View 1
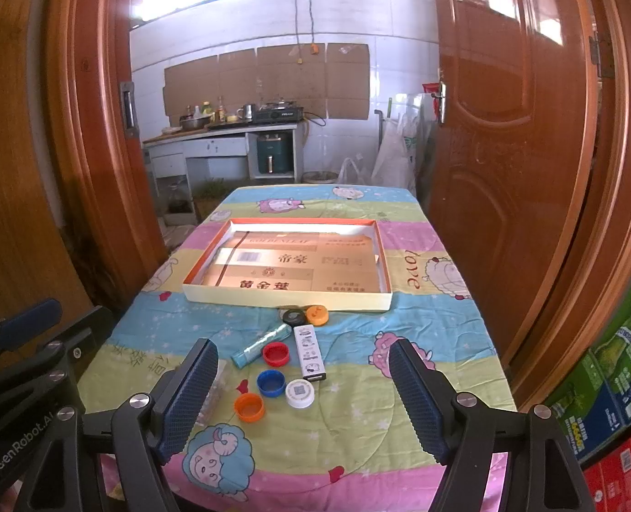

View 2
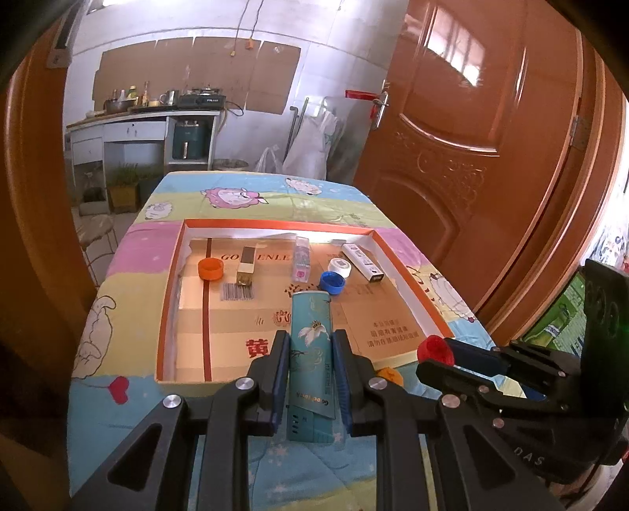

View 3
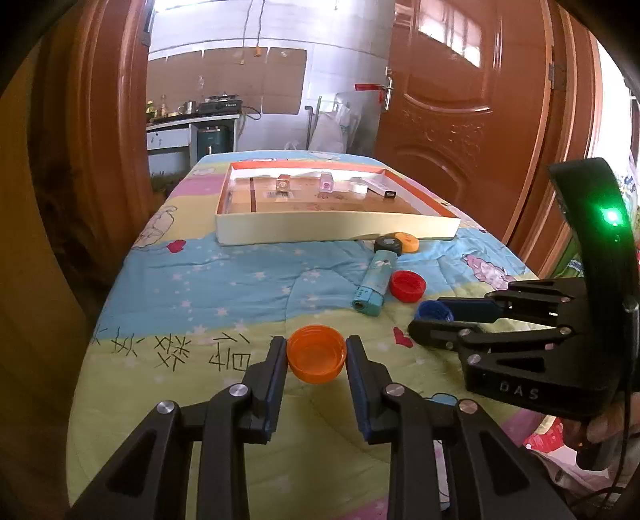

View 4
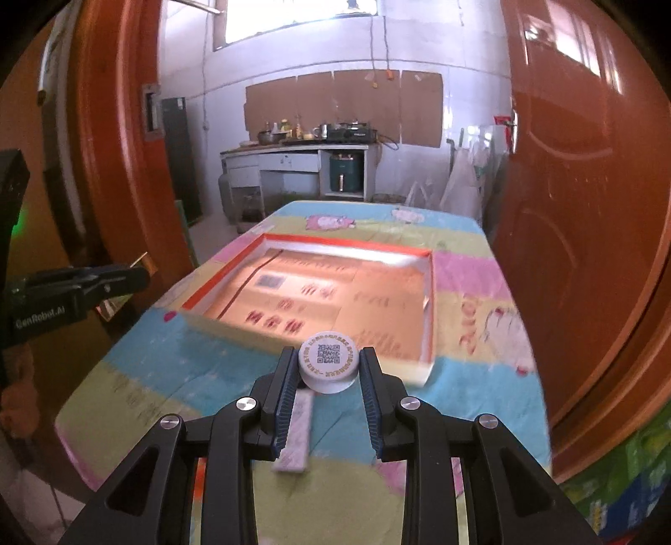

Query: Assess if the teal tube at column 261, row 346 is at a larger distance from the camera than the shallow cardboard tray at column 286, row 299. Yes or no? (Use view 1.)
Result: No
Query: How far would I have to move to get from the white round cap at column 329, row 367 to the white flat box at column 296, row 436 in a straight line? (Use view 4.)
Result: 0.113m
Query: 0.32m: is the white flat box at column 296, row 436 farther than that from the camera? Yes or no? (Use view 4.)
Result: No
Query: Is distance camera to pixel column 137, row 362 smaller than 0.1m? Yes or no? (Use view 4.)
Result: No
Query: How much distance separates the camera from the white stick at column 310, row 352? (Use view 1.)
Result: 0.306m
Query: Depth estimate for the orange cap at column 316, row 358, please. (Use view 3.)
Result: 0.118m
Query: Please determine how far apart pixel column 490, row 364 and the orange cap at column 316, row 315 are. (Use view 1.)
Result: 0.238m
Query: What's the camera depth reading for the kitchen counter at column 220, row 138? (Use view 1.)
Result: 1.738m
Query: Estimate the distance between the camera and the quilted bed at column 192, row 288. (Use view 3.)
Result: 0.174m
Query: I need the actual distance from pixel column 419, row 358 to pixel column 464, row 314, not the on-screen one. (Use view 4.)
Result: 0.108m
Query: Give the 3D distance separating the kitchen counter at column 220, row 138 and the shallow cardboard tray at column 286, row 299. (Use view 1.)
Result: 1.726m
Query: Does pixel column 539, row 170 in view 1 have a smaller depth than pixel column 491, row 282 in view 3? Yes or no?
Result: No
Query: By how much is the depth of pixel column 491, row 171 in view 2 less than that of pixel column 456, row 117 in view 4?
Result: 1.074m
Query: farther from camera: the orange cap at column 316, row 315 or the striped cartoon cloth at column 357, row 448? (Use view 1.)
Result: The orange cap
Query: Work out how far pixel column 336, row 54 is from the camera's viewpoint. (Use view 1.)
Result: 1.816m
